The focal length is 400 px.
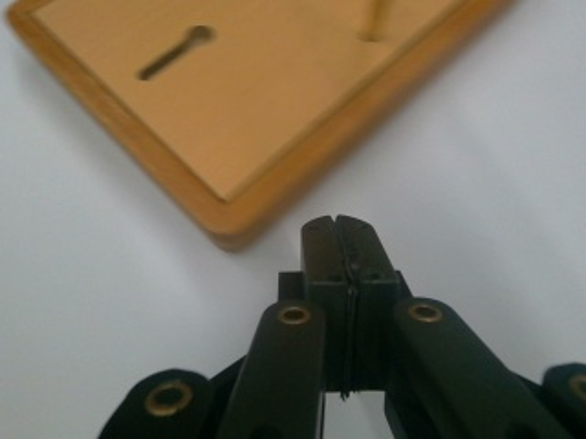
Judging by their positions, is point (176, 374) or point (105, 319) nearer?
point (176, 374)

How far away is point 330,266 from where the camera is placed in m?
0.081

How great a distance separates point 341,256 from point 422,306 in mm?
20

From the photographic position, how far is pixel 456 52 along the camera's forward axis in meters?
0.170

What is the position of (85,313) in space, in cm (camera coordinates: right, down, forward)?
(-6.8, 3.1, 13.2)

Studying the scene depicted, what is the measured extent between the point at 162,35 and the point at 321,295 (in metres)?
0.140

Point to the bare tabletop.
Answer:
[553, 183]

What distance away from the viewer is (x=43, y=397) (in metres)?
0.123

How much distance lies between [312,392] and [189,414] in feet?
0.052

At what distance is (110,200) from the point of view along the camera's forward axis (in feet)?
0.479

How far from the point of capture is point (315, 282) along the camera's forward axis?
0.075m

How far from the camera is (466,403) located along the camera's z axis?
48 mm

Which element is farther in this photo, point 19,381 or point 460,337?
point 19,381

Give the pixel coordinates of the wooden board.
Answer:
[260,83]

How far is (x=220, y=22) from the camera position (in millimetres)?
167

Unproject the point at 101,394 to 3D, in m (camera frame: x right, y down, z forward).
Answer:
(-0.059, 0.054, 0.123)

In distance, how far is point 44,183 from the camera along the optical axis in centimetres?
14.8

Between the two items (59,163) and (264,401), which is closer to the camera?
(264,401)
